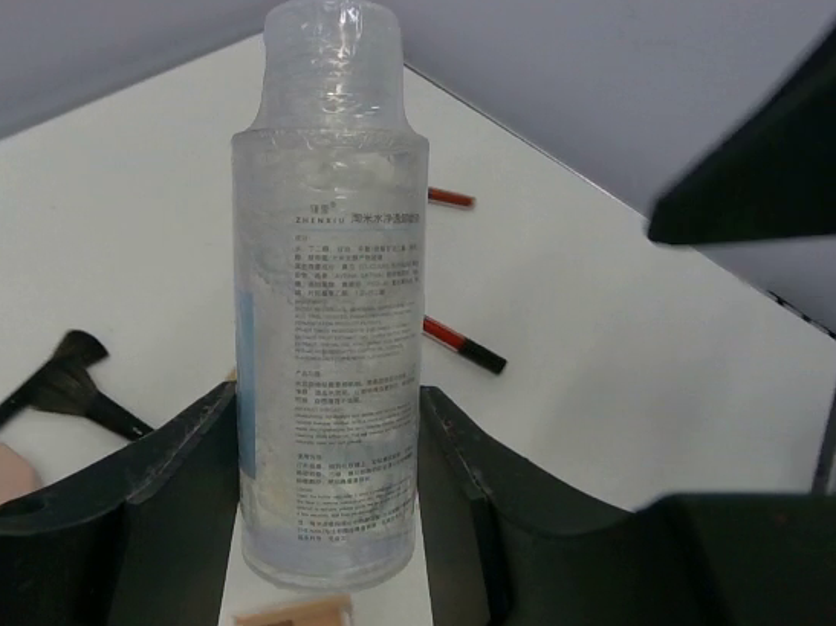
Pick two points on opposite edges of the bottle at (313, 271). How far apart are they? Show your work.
Actual size ≈ 3.7 cm
Opposite edges: (236, 271), (422, 271)
Size in pixels = 422 - 236 = 186 px
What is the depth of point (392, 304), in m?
0.113
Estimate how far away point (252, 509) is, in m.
0.123
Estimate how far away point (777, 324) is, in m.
0.583
